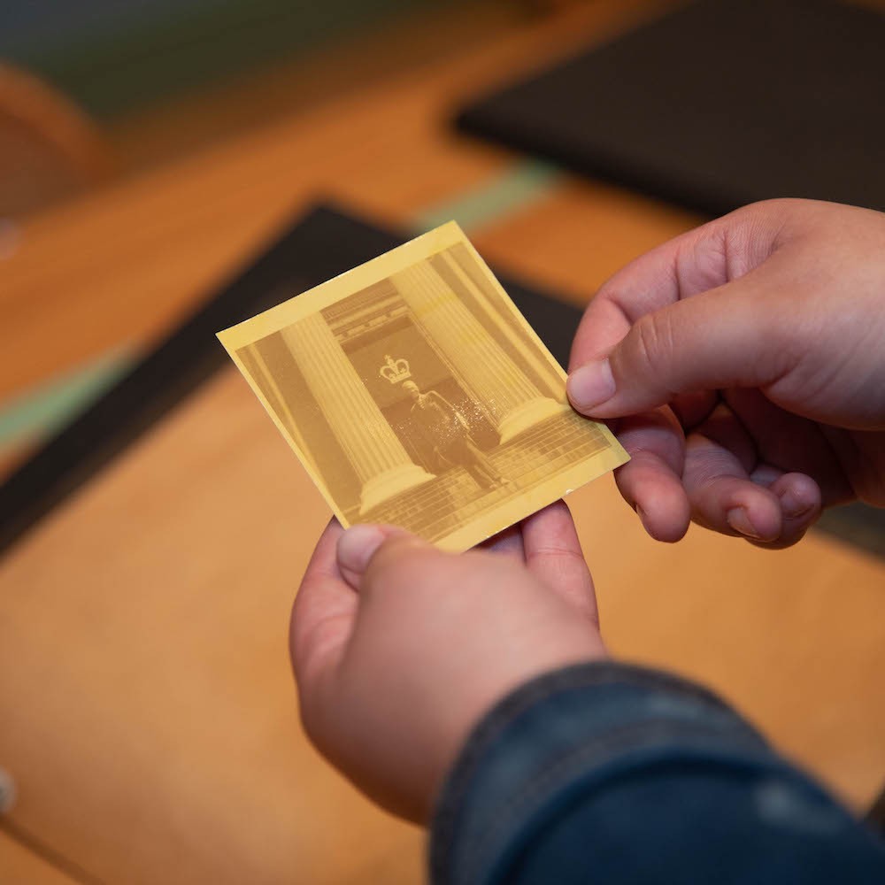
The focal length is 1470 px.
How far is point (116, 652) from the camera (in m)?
0.48
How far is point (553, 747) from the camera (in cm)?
30.7
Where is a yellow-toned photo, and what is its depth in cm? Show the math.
Position in the image: (420, 396)
Edge pixels: (261, 314), (587, 480)
Span in the image = sqrt((587 - 261)^2 + (480 - 314)^2) = 366 px
True span: about 10.5 cm
Distance from the camera = focal length * true span / span in the image = 1470 * 10.5 / 366 = 42.2 cm
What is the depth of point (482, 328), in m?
0.44
